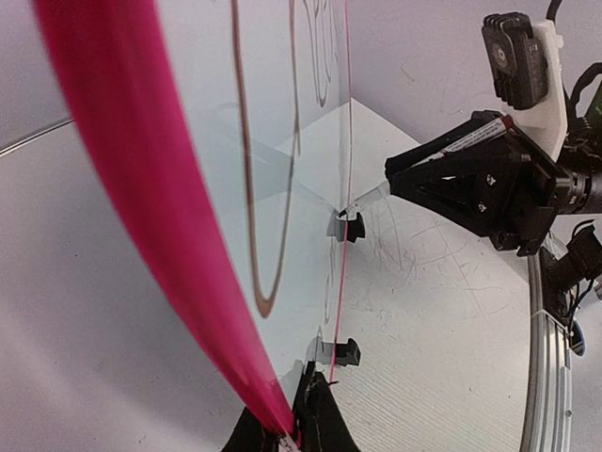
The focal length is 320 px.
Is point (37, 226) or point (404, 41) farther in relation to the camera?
point (404, 41)

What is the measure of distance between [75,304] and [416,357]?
32.7 cm

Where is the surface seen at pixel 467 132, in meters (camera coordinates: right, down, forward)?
(0.115, -0.058, 0.186)

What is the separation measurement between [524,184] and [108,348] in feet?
1.03

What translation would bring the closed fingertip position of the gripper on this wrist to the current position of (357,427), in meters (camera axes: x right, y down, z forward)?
(0.055, 0.125, 0.138)

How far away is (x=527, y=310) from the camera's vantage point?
0.42 m

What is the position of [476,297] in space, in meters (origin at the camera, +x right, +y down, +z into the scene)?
(0.262, 0.110, 0.397)

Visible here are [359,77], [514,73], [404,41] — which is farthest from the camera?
[359,77]

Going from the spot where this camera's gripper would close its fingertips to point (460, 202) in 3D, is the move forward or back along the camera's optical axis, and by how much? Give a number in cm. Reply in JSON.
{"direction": "forward", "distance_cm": 10.5}

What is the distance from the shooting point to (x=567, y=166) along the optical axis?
161 mm

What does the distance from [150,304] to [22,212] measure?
17.0 cm

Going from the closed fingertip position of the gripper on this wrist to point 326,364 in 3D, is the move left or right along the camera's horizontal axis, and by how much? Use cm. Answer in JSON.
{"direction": "right", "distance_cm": 2.9}

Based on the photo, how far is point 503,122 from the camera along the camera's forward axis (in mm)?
172

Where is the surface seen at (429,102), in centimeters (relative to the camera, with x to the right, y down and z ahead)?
(30.1, -26.0, 63.2)

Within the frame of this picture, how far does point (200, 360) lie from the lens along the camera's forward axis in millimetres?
230

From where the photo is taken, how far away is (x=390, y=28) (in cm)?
59.0

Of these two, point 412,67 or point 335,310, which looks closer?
point 335,310

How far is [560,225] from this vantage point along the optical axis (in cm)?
59.1

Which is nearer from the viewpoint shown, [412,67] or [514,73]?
[514,73]

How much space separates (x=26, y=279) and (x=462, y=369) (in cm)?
45.2

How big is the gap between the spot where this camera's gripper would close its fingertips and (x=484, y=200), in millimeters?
164

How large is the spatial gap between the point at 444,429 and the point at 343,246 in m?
0.23

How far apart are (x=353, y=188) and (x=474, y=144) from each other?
277 mm

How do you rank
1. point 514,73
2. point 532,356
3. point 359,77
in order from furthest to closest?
1. point 359,77
2. point 532,356
3. point 514,73

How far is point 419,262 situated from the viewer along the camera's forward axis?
0.40 meters

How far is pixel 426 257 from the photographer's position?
412mm

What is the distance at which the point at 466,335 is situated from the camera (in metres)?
0.34
